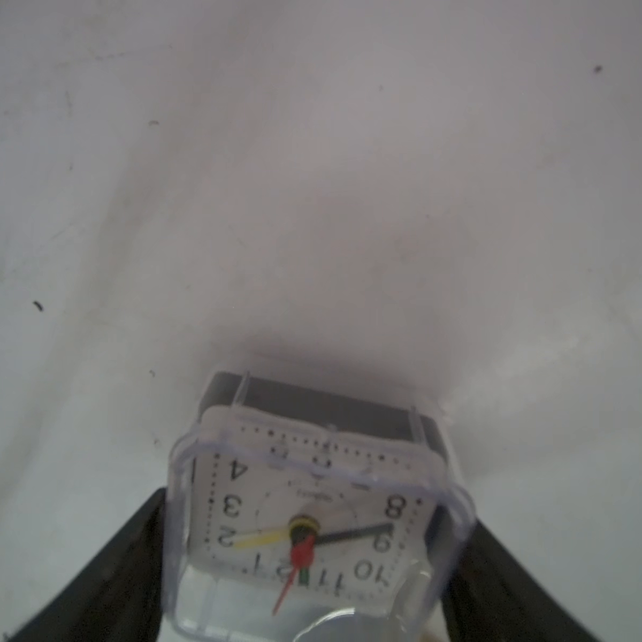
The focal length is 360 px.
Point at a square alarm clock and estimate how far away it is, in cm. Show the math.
Location: (322, 518)
Endpoints: (166, 495), (474, 511)
Size in the image = √((474 − 166)² + (511 − 495)²) = 308 px
Actual size ≈ 6.4 cm
Distance from the camera = focal length × actual size / size in the image = 360 × 6.4 / 308 = 7.5 cm
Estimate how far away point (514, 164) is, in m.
0.083
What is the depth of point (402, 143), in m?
0.084
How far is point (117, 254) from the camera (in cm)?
9.4
